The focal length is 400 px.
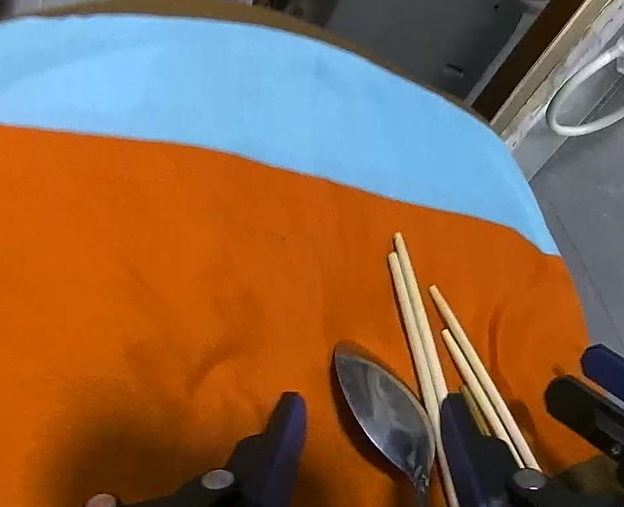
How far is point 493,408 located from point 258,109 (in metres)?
0.187

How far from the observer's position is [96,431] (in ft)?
0.307

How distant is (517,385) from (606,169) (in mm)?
693

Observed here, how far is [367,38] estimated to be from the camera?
2.982 ft

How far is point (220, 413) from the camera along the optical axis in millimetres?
111

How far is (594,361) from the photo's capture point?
151 mm

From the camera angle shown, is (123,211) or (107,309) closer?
(107,309)

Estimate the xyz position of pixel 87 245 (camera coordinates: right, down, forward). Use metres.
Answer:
(-0.080, -0.005, 0.126)

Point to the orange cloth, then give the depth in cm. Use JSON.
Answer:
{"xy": [119, 303], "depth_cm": 12.0}

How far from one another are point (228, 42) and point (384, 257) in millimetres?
179

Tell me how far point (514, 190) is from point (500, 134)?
1.806ft

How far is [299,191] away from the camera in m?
0.182

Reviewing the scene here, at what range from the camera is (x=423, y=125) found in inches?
10.77

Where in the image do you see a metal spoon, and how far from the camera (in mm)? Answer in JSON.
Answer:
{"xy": [386, 421], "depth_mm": 122}

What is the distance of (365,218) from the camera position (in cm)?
18.9

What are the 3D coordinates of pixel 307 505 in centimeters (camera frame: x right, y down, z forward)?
(-0.4, 7.3, 10.1)

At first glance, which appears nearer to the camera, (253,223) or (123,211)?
(123,211)

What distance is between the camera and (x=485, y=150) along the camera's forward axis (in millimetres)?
301

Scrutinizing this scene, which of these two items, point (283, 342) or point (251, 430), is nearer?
point (251, 430)
